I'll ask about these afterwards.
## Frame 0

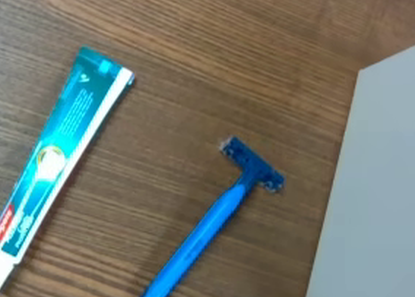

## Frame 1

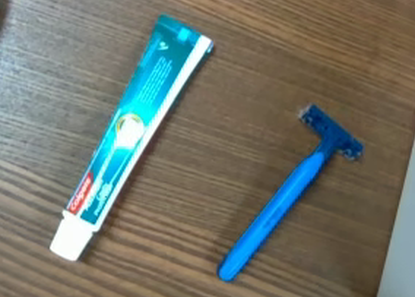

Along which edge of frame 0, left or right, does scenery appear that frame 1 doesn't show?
right

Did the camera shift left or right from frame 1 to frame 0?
right

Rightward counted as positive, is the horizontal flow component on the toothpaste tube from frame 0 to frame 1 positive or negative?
positive

